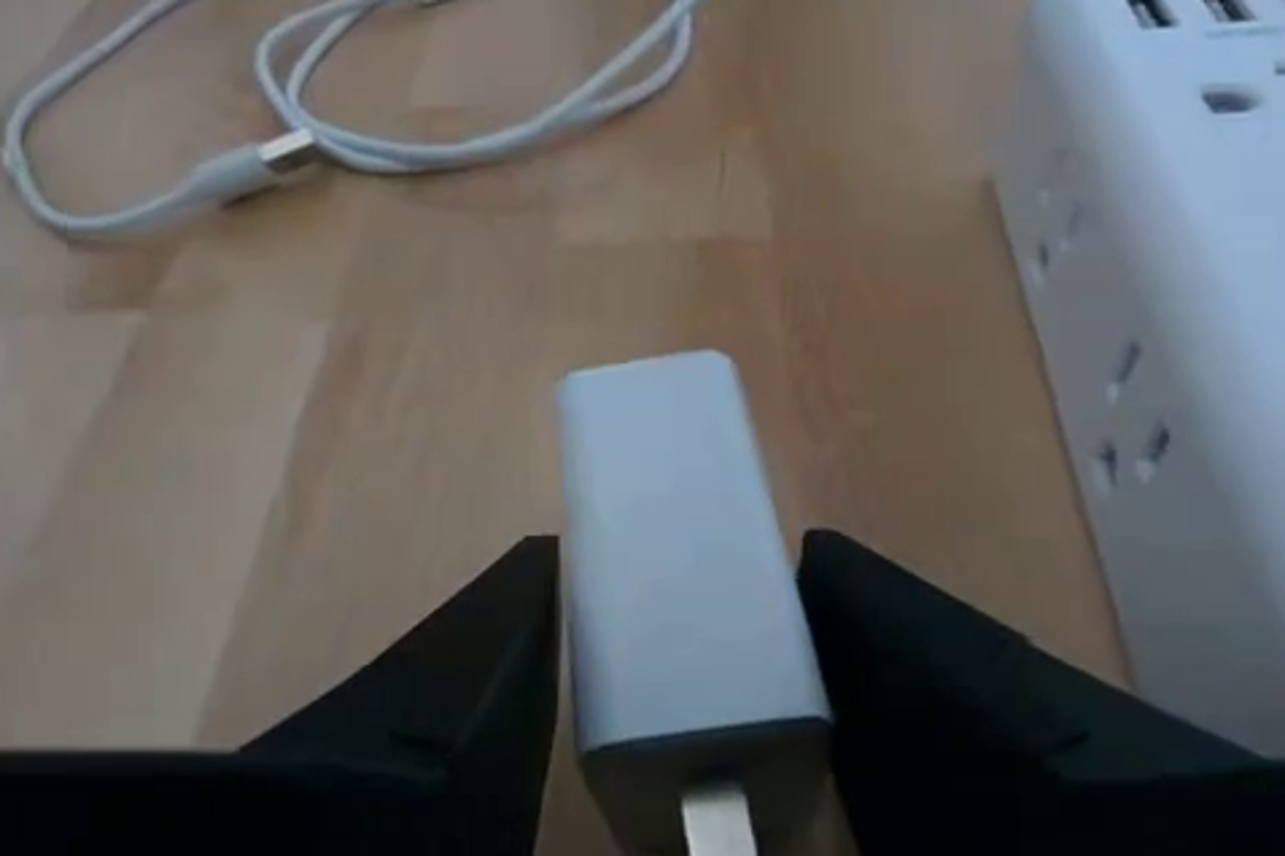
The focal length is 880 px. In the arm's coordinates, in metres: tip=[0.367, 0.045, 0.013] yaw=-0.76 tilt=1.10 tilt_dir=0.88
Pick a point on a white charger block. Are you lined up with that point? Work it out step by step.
White charger block: at (664, 566)
Going straight down, the gripper lands at: (680, 571)
Gap right in the picture ≈ -0.001 m
Gap up in the picture ≈ -0.012 m
Picture right, in the arm's axes = (cos(yaw), sin(yaw)) = (cos(-0.76), sin(-0.76)) = (0.725, -0.689)
Picture up, in the arm's axes = (-sin(yaw), cos(yaw)) = (0.689, 0.725)
Move = gap right * picture right + gap up * picture up = -0.001 * (0.725, -0.689) + (-0.012) * (0.689, 0.725) = (-0.009, -0.008) m
Goal = tip + move = (0.367, 0.045) + (-0.009, -0.008) = (0.358, 0.037) m
Distance to move = sqrt((-0.009)^2 + (-0.008)^2) = 0.012 m
Lined up (within 0.02 m)? 0.012 < 0.02, so yes
